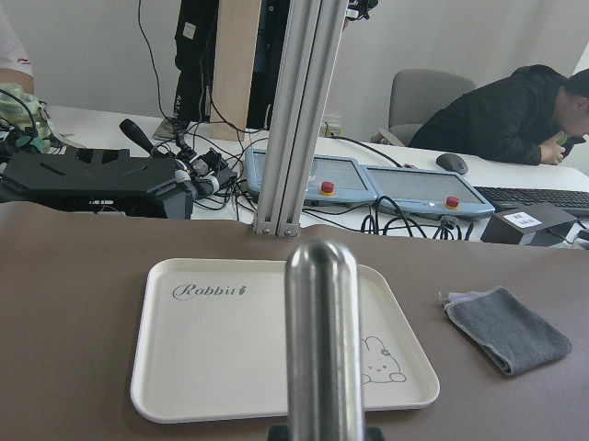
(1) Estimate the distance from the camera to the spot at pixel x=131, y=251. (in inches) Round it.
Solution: About 22 inches.
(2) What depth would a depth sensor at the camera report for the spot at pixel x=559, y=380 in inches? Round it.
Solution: About 20 inches.
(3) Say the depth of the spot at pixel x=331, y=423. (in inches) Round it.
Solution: About 3 inches.
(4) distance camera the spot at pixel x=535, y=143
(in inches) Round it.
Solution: About 60 inches.
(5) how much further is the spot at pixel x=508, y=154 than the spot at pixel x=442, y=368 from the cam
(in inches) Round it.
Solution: About 38 inches.
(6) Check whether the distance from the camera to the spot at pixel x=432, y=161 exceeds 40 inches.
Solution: Yes.
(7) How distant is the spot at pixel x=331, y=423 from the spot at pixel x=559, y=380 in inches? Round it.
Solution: About 21 inches.
